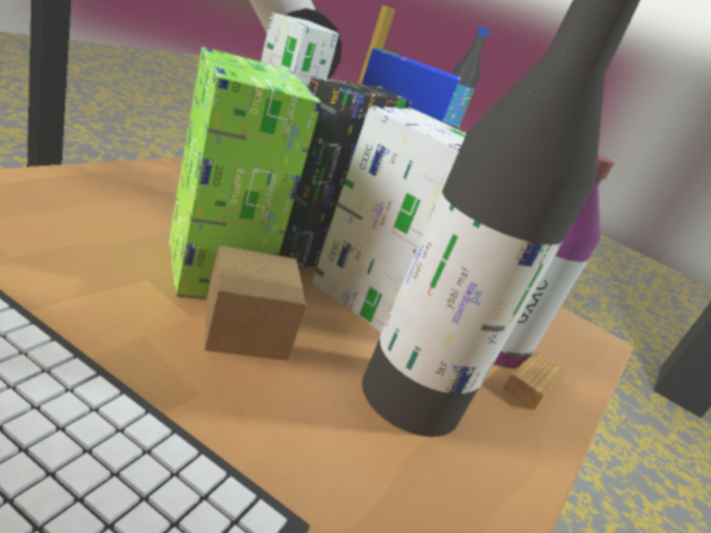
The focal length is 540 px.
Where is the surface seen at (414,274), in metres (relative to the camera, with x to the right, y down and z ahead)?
(0.037, 0.005, 0.336)

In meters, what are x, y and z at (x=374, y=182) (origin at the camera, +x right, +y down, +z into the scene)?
(0.015, -0.066, 0.431)

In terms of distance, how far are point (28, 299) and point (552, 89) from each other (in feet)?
1.122

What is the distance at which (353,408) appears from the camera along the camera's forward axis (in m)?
0.362

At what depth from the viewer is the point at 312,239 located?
49.6 cm

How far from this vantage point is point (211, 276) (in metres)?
0.406

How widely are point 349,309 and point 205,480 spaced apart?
0.771 ft

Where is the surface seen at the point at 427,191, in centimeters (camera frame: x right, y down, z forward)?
(5.3, -5.5, 40.5)

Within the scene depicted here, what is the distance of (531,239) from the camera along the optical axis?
295 mm

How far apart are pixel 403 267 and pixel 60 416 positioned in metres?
0.261

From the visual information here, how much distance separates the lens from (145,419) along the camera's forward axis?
10.86 inches

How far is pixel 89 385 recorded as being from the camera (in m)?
0.283

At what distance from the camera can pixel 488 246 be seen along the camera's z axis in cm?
29.8

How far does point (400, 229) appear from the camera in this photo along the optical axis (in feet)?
1.393

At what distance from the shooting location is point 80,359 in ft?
0.988
